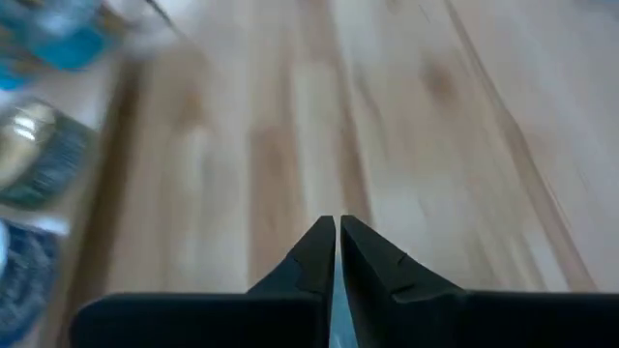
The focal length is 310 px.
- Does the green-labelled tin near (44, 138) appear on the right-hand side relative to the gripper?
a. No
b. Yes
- a.
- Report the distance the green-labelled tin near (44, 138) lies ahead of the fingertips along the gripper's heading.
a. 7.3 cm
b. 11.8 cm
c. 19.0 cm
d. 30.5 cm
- b.
